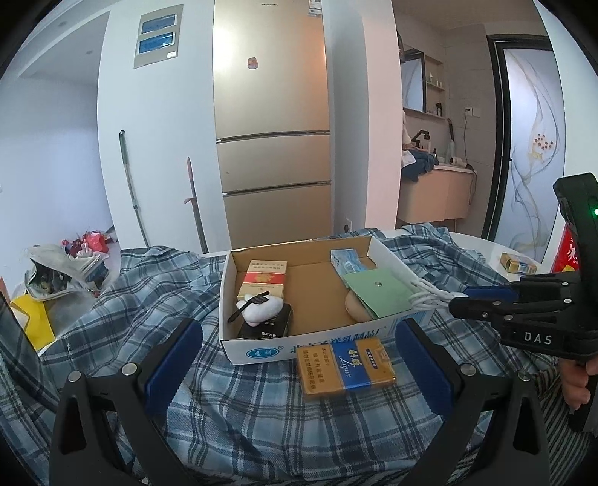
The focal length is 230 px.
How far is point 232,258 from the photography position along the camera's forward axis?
0.340 meters

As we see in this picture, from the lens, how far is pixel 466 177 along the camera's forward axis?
138.0cm

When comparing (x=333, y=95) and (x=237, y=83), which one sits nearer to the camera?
(x=237, y=83)

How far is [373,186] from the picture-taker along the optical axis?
1.258 meters

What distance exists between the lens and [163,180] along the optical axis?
4.350 feet

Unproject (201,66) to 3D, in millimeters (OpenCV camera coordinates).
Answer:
(-623, -1148, 1071)

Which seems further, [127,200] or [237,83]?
[127,200]

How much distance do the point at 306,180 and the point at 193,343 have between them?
1.038 metres

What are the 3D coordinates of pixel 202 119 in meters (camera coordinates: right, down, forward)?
(-0.614, -0.796, 1.239)

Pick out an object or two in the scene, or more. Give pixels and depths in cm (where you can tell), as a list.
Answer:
- blue plaid shirt (239, 404): 16.4 cm
- cardboard box (299, 339): 19.9 cm
- fridge (273, 122): 91.9 cm
- cable (427, 295)
- white soft toy (259, 309): 21.2 cm

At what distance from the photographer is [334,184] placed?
1.670m

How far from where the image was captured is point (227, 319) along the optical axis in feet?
0.747

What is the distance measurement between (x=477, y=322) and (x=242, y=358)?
0.296 metres

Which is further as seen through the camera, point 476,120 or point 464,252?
point 476,120

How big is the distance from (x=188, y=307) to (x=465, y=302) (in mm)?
309

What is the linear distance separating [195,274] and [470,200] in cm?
201.4

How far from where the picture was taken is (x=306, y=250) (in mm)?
370

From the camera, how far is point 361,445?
12.7 cm
